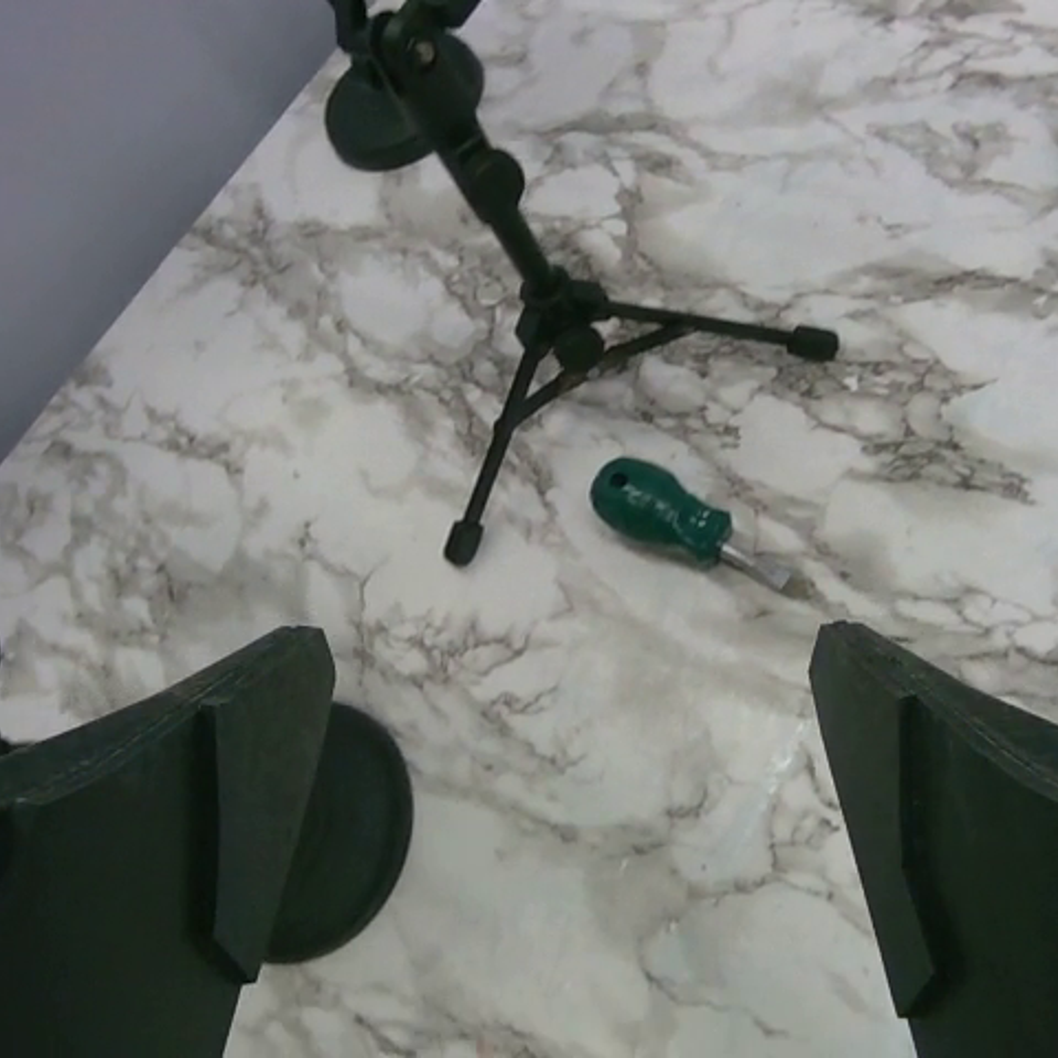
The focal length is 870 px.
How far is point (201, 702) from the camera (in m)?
0.10
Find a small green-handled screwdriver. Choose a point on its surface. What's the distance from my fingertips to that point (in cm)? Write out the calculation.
Where the fingertips would meet: pixel (570, 648), depth ≈ 14.9 cm
Small green-handled screwdriver: pixel (640, 501), depth ≈ 35.6 cm
Ahead = object depth - fingertip depth = 35.6 - 14.9 = 20.7 cm
Right of the fingertips ≈ 2.0 cm
Down from the fingertips ≈ -3.3 cm
Total distance = √(ahead² + right² + down²) = √(20.7² + 2.0² + (-3.3)²) = 21.1 cm
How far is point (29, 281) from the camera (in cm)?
55.5
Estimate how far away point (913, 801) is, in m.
0.10
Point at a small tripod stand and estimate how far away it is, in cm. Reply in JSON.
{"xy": [406, 98], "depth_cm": 27.2}
